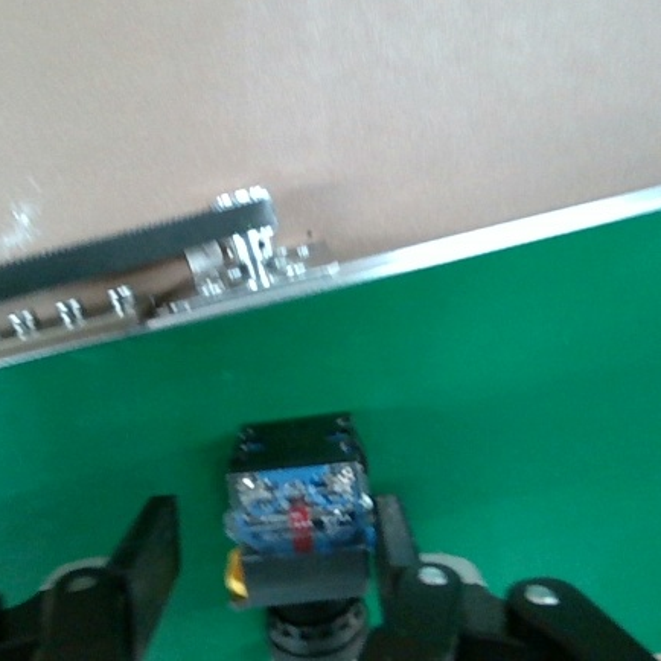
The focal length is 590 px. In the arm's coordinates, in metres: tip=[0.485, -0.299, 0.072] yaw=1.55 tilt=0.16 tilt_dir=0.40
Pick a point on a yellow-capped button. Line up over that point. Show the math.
Yellow-capped button: at (236, 573)
Where the gripper would land: (275, 525)
Error right in the picture ≈ -0.010 m
Error up in the picture ≈ -0.003 m
Picture right, in the arm's axes = (cos(yaw), sin(yaw)) = (cos(1.55), sin(1.55)) = (0.021, 1.000)
Picture up, in the arm's axes = (-sin(yaw), cos(yaw)) = (-1.000, 0.021)
Move = error right × picture right + error up × picture up = -0.010 × (0.021, 1.000) + (-0.003) × (-1.000, 0.021) = (0.003, -0.010) m
Goal = tip + move = (0.485, -0.299) + (0.003, -0.010) = (0.488, -0.309) m
Length of the move = √(0.003² + (-0.010)²) = 0.010 m
Lined up already (within 0.02 m)? 0.010 < 0.02, so yes
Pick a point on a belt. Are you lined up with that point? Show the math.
Belt: at (550, 419)
Where the gripper would land: (275, 525)
Error right in the picture ≈ 0.082 m
Error up in the picture ≈ 0.024 m
Picture right, in the arm's axes = (cos(yaw), sin(yaw)) = (cos(1.55), sin(1.55)) = (0.021, 1.000)
Picture up, in the arm's axes = (-sin(yaw), cos(yaw)) = (-1.000, 0.021)
Move = error right × picture right + error up × picture up = 0.082 × (0.021, 1.000) + 0.024 × (-1.000, 0.021) = (-0.022, 0.083) m
Goal = tip + move = (0.485, -0.299) + (-0.022, 0.083) = (0.463, -0.216) m
Length of the move = √((-0.022)² + 0.083²) = 0.086 m
Lined up (within 0.02 m)? 0.086 ≥ 0.02, so no
